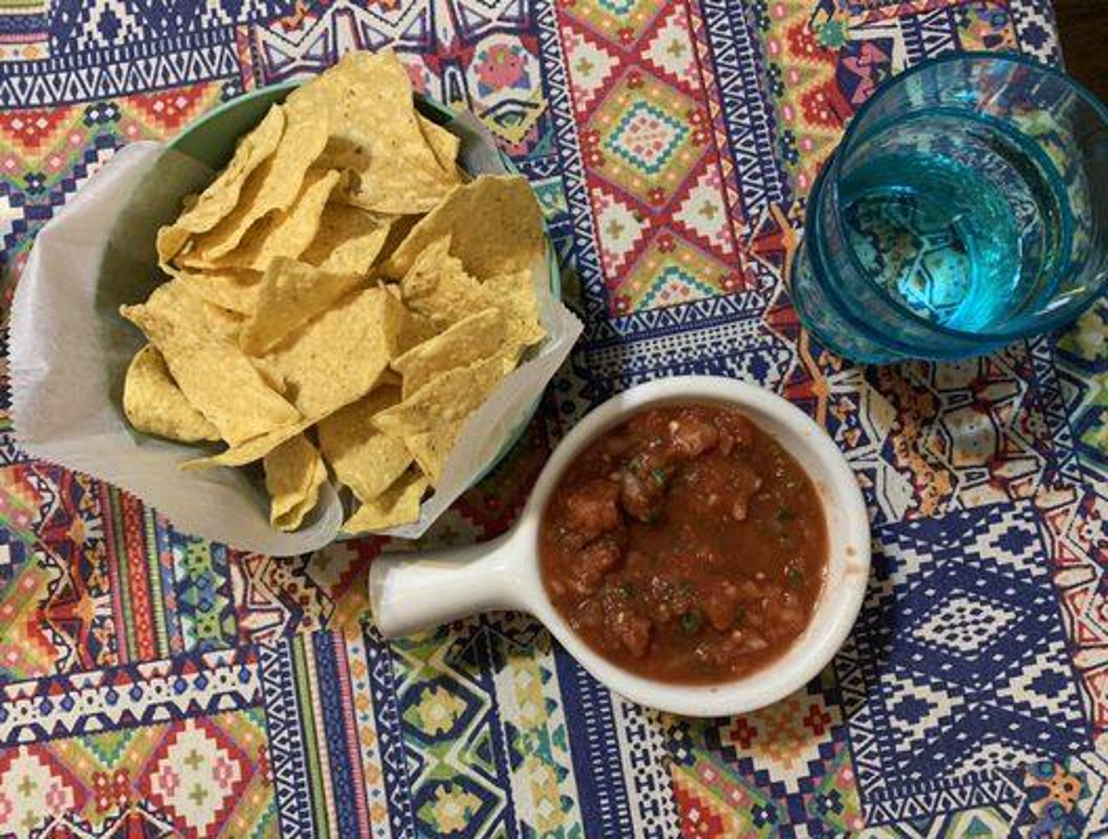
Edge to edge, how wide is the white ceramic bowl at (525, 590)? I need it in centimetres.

Something like 13.6cm.

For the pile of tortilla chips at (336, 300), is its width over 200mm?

No.

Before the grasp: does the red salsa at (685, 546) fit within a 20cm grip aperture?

Yes.

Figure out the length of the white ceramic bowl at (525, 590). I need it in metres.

It measures roughly 0.210m.

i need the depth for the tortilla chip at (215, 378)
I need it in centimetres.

The tortilla chip at (215, 378) sits about 79.1cm away.

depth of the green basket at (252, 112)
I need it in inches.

I'd say 32.2in.

